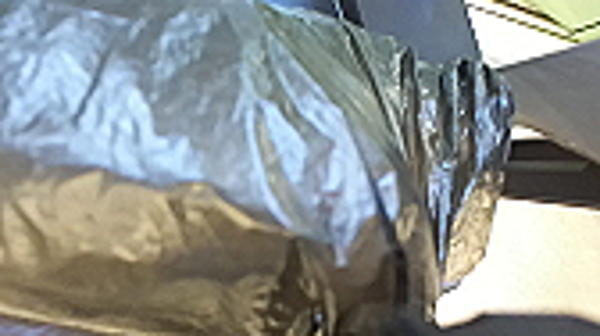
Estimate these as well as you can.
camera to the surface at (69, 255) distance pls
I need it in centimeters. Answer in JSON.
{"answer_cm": 9.9}
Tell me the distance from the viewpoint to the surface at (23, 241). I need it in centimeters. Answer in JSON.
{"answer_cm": 9.5}
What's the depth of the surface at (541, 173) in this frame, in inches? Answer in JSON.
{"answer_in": 6.1}
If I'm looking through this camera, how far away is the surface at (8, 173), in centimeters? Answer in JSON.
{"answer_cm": 9.3}
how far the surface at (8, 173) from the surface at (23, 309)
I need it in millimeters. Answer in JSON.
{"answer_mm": 43}
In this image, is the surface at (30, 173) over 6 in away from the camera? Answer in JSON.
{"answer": false}
